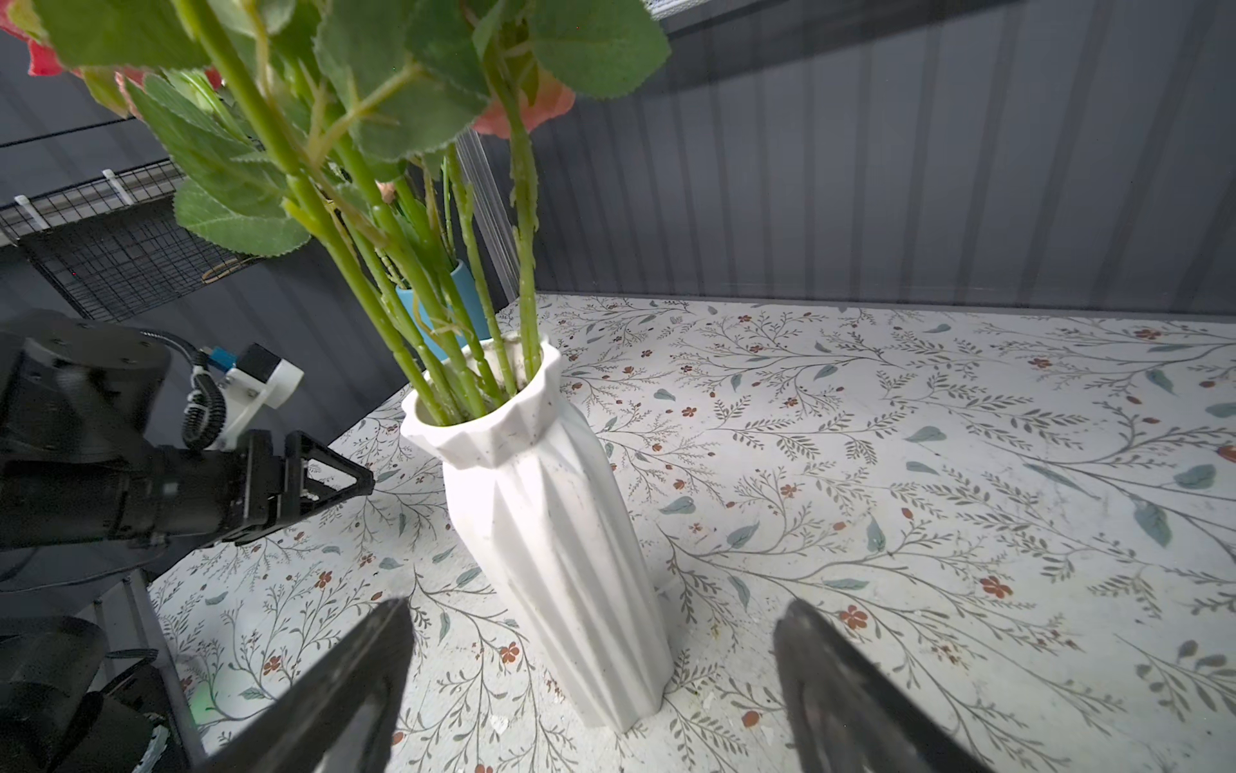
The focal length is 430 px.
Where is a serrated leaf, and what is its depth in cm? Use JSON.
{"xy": [599, 41], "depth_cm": 13.2}
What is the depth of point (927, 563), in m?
0.303
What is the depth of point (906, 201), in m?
0.507
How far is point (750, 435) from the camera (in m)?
0.443
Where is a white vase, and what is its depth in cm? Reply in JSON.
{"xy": [534, 500], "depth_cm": 17.6}
